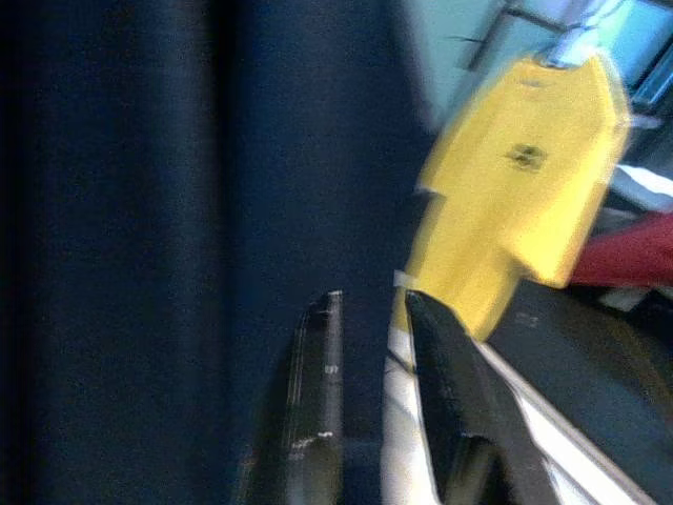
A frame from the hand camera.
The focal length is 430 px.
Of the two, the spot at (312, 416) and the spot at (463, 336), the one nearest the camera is the spot at (312, 416).
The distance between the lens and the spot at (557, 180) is 0.583 m.
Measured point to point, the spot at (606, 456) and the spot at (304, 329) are 1.214 m apart.
